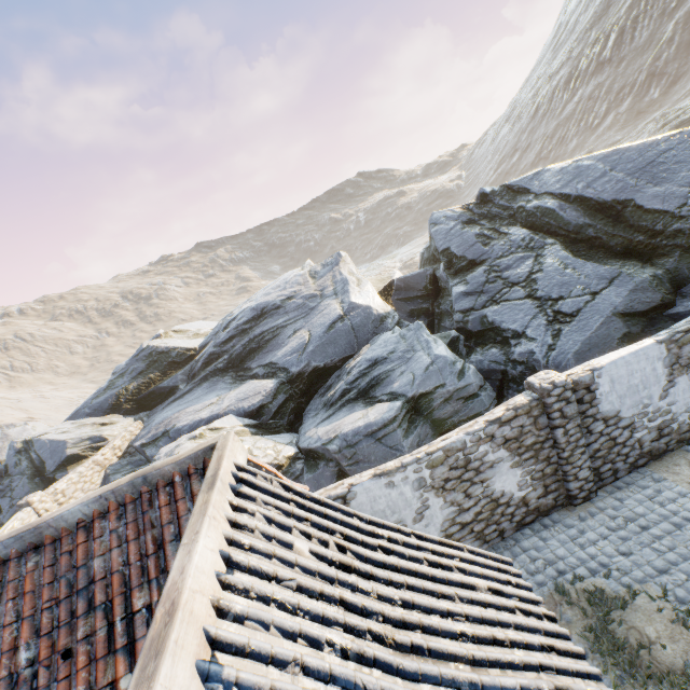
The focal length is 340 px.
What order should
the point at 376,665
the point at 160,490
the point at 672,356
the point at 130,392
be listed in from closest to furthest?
the point at 376,665 < the point at 160,490 < the point at 672,356 < the point at 130,392

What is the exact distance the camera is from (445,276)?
1617 cm

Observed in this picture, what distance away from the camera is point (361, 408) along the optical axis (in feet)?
40.6

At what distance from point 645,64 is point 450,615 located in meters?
85.4

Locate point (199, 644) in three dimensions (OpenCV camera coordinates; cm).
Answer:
(-80, 165, 190)

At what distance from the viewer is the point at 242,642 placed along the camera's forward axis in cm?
203

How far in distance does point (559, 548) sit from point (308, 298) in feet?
50.4

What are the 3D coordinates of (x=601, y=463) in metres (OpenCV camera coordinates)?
(6.02, 2.78, 8.12)

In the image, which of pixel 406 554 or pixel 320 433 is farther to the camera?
pixel 320 433

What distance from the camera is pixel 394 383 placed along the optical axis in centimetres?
1223

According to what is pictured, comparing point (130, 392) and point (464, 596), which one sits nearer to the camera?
point (464, 596)

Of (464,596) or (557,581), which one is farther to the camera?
(557,581)

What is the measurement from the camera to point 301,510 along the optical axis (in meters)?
3.54

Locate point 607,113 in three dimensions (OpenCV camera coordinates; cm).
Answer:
(4504, -3967, 5919)

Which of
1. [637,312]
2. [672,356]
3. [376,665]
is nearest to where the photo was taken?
[376,665]

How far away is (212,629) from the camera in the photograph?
201cm

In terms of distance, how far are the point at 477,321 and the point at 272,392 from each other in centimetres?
877

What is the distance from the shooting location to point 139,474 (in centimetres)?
392

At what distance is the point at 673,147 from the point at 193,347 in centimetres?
2637

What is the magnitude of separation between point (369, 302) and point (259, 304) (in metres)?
7.38

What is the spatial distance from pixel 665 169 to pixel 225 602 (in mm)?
16506

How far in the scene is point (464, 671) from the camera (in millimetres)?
2729

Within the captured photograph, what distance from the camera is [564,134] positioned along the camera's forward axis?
219 ft
